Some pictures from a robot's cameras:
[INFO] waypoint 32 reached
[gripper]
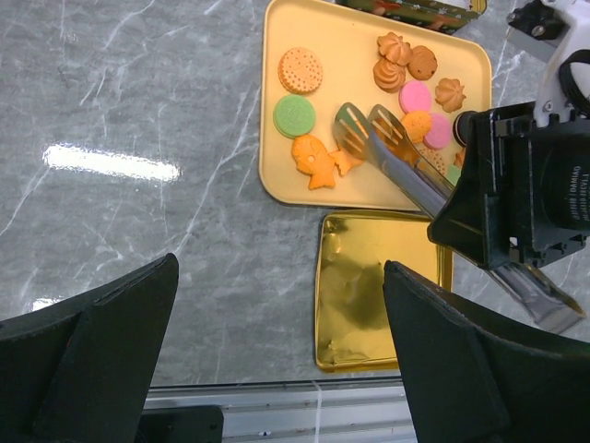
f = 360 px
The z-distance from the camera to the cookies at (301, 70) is 14.8 inches.
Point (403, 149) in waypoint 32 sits 13.0 inches from the camera.
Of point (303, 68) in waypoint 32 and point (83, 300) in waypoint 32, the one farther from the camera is point (303, 68) in waypoint 32.
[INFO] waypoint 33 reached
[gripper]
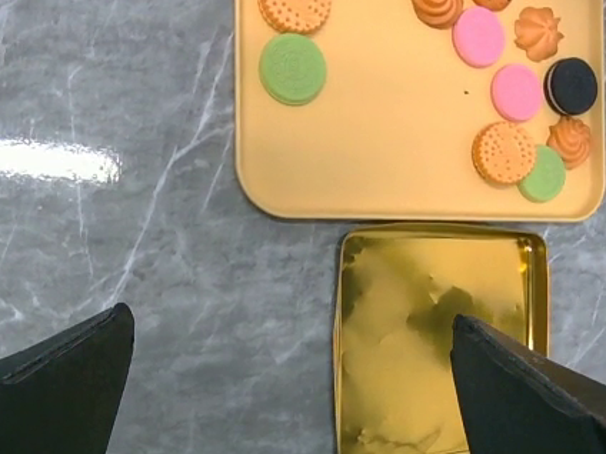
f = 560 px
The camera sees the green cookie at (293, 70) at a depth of 14.6 inches.
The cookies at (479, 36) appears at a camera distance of 16.7 inches.
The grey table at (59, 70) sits 13.1 inches from the camera.
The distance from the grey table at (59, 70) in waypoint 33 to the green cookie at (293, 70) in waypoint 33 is 5.6 inches.
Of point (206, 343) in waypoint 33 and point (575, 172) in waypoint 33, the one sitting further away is point (575, 172) in waypoint 33.
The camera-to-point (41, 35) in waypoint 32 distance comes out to 12.2 inches.
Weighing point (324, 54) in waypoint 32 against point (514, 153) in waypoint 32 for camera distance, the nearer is point (514, 153) in waypoint 32.
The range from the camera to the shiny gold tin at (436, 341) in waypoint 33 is 16.0 inches.
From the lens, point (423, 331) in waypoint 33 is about 15.9 inches away.
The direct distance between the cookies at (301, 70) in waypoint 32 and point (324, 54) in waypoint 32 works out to 1.6 inches.
